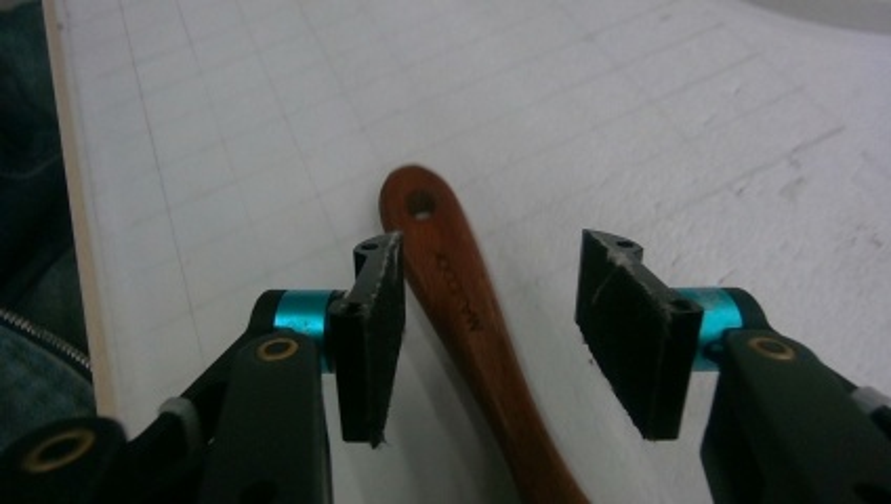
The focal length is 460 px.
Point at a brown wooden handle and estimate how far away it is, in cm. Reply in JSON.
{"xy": [421, 211], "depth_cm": 13.9}
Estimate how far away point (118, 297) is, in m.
0.141
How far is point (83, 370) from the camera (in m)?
0.191
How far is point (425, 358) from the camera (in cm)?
12.7
